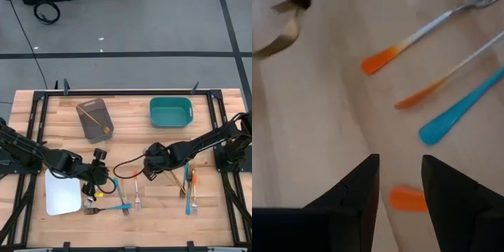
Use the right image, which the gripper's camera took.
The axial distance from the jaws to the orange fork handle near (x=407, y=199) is 0.07 m.
